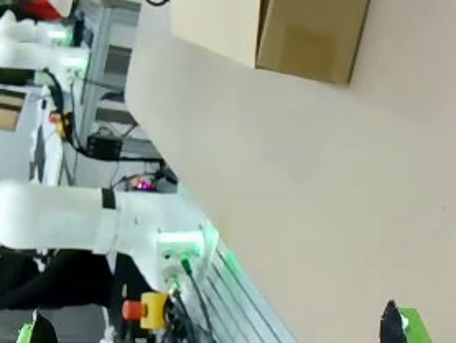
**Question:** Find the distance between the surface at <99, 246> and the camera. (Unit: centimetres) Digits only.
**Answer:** 101.7

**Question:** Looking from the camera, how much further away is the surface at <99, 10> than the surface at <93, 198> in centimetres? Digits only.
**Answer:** 136.2

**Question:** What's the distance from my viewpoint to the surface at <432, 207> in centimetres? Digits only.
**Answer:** 38.7

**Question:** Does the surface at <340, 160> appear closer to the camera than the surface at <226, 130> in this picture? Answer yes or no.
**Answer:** Yes

